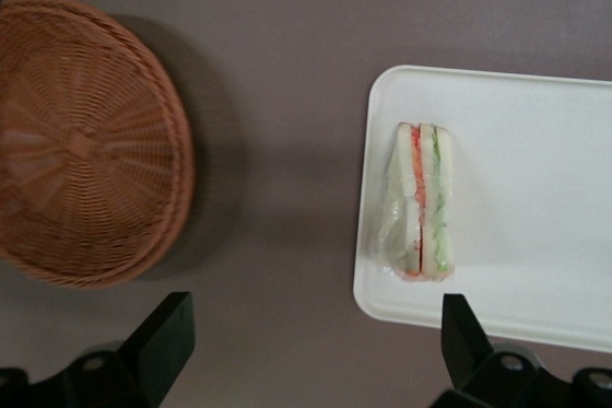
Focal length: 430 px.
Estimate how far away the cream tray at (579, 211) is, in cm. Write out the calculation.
True size ≈ 26.6 cm
Opposite edges: (524, 340), (545, 78)
Size in pixels = √((545 − 524)² + (340 − 78)²) = 263 px
Depth = focal length × true size / size in pixels = 430 × 26.6 / 263 = 43.5 cm
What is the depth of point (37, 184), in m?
0.476
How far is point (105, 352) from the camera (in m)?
0.107
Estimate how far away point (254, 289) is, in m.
0.475
